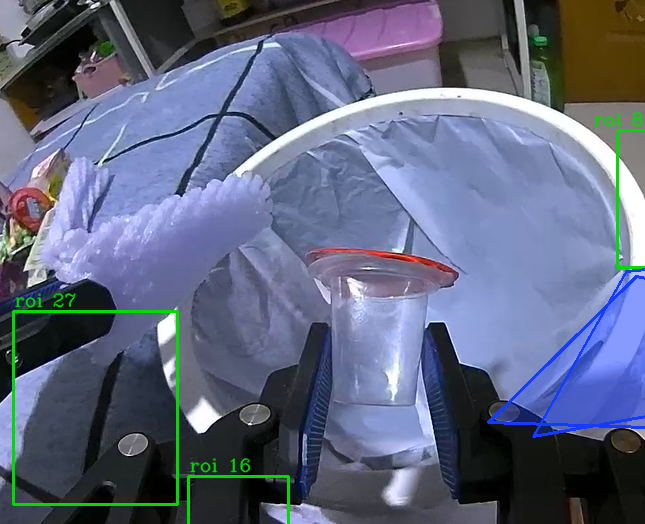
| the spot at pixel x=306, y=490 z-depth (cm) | 6.9 |
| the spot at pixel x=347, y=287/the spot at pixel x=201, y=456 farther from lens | spot at pixel x=347, y=287 |
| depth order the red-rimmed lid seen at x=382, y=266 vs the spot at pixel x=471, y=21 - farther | spot at pixel x=471, y=21 |
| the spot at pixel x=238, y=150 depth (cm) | 30.6 |
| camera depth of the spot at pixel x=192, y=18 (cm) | 111.6 |
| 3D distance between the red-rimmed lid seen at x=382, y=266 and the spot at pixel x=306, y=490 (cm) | 6.6 |
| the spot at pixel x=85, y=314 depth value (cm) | 11.1 |
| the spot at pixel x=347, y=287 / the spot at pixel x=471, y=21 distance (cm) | 136.8 |
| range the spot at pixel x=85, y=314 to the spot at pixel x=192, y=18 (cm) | 133.8 |
